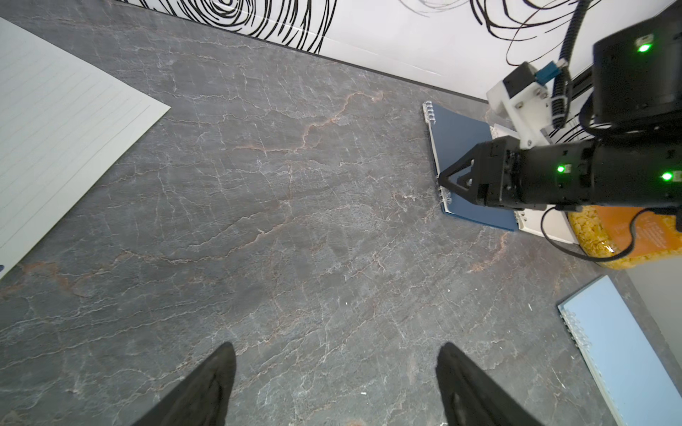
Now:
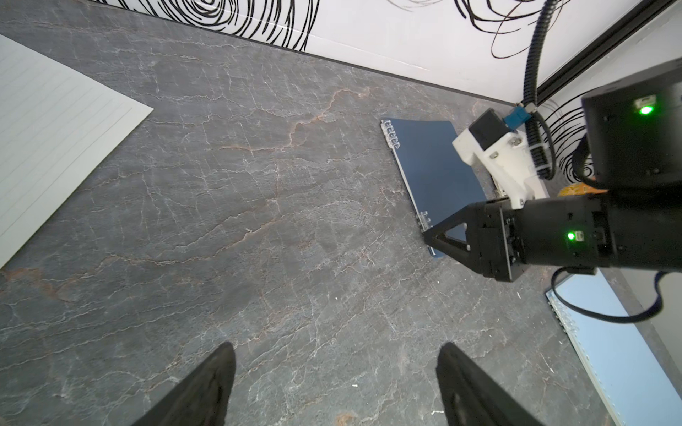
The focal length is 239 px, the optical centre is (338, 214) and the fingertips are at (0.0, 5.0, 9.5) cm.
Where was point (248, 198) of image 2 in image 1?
[261, 199]
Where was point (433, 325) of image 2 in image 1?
[443, 334]
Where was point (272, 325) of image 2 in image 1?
[282, 328]
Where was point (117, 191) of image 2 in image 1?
[133, 188]
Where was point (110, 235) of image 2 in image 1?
[125, 232]
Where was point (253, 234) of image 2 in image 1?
[265, 235]
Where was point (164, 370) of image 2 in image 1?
[175, 370]
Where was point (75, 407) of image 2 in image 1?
[87, 404]
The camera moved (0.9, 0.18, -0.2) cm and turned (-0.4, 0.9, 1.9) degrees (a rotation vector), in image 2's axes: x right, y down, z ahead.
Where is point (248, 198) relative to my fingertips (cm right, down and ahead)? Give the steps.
Same point in image 1: (261, 199)
Lens distortion: small
Without the rotation = (261, 199) rotated by (0.4, -0.9, -1.9) degrees = (256, 200)
Disparity in x = 256 - 248 = 8 px, too small to triangulate
Depth by eye ~ 24.4 cm
Right of the camera = (x - centre x) * depth / focal length = (248 - 338) * 24.4 / 239 = -9.2 cm
Down from the camera = (y - centre y) * depth / focal length = (198 - 214) * 24.4 / 239 = -1.6 cm
Offset = (right, down, depth) - fingertips = (-9.2, -1.6, 24.4) - (0.0, 5.0, 9.5) = (-9.2, -6.6, 14.9) cm
Between the fingers? no
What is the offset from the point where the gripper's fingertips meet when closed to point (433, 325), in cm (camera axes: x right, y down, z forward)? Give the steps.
Same point in image 1: (443, 334)
Lens distortion: small
Without the rotation = (443, 334) rotated by (0.4, -0.9, -1.9) degrees = (442, 328)
Disparity in x = 442 - 433 = 9 px, too small to triangulate
Depth by eye ~ 26.7 cm
Right of the camera ~ 10.6 cm
Down from the camera ~ 11.5 cm
Offset = (right, down, depth) - fingertips = (10.6, 11.5, 26.7) - (0.0, 5.0, 9.5) = (10.6, 6.5, 17.2) cm
Between the fingers? no
